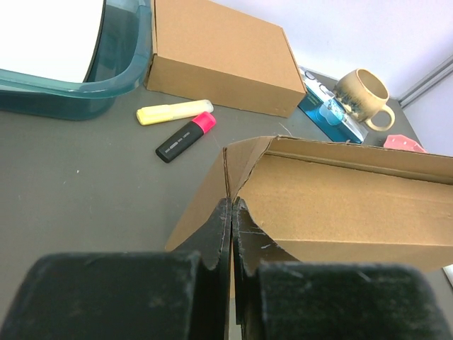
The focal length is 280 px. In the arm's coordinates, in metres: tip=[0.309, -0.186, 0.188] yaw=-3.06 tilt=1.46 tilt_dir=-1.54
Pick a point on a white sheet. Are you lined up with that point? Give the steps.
White sheet: at (47, 35)
Spot straight below the gripper: (231, 206)
Gap right in the picture: about -0.181 m
Gap up in the picture: about 0.245 m
Picture right, in the arm's axes = (cos(yaw), sin(yaw)) = (cos(-3.06), sin(-3.06)) = (-0.997, -0.082)
Picture up, in the arm's axes = (-sin(yaw), cos(yaw)) = (0.082, -0.997)
Move = gap right * picture right + gap up * picture up = -0.181 * (-0.997, -0.082) + 0.245 * (0.082, -0.997) = (0.201, -0.229) m
New position = tip + move = (0.309, -0.186) + (0.201, -0.229) = (0.510, -0.415) m
Length of the move = sqrt(0.201^2 + (-0.229)^2) = 0.305 m
Lined up (within 0.02 m)? 0.305 >= 0.02, so no
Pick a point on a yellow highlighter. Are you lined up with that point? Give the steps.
Yellow highlighter: at (159, 113)
Spot straight below the gripper: (231, 206)
Gap right in the picture: about -0.035 m
Gap up in the picture: about 0.203 m
Picture right, in the arm's axes = (cos(yaw), sin(yaw)) = (cos(-3.06), sin(-3.06)) = (-0.997, -0.082)
Picture up, in the arm's axes = (-sin(yaw), cos(yaw)) = (0.082, -0.997)
Move = gap right * picture right + gap up * picture up = -0.035 * (-0.997, -0.082) + 0.203 * (0.082, -0.997) = (0.052, -0.200) m
New position = tip + move = (0.309, -0.186) + (0.052, -0.200) = (0.361, -0.386) m
Length of the move = sqrt(0.052^2 + (-0.200)^2) = 0.207 m
Lined up (within 0.02 m)? 0.207 >= 0.02, so no
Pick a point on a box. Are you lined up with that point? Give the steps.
Box: at (219, 54)
Spot straight below the gripper: (231, 206)
Gap right in the picture: about 0.031 m (measured in the arm's xy plane; from this camera angle, the point appears left of the landing spot)
Gap up in the picture: about 0.311 m
Picture right, in the arm's axes = (cos(yaw), sin(yaw)) = (cos(-3.06), sin(-3.06)) = (-0.997, -0.082)
Picture up, in the arm's axes = (-sin(yaw), cos(yaw)) = (0.082, -0.997)
Move = gap right * picture right + gap up * picture up = 0.031 * (-0.997, -0.082) + 0.311 * (0.082, -0.997) = (-0.005, -0.313) m
New position = tip + move = (0.309, -0.186) + (-0.005, -0.313) = (0.304, -0.499) m
Length of the move = sqrt((-0.005)^2 + (-0.313)^2) = 0.313 m
Lined up (within 0.02 m)? 0.313 >= 0.02, so no
